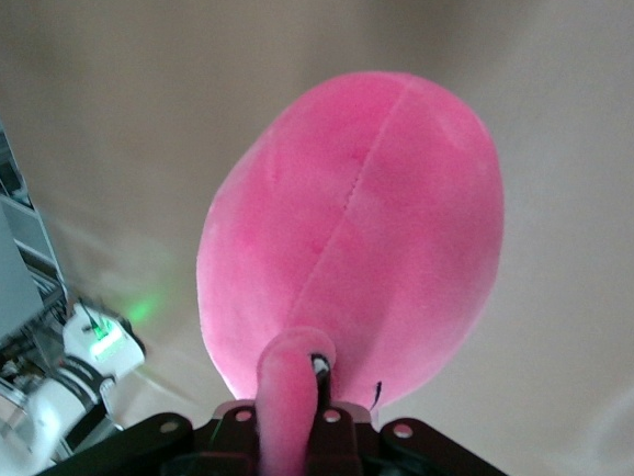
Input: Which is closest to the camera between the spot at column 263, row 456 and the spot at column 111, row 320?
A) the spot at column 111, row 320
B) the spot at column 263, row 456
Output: B) the spot at column 263, row 456
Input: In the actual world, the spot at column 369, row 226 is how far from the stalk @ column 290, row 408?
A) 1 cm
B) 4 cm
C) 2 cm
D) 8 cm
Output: D) 8 cm
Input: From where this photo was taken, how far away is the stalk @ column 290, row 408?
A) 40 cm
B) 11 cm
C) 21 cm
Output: B) 11 cm
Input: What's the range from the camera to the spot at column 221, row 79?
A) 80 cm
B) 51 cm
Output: B) 51 cm
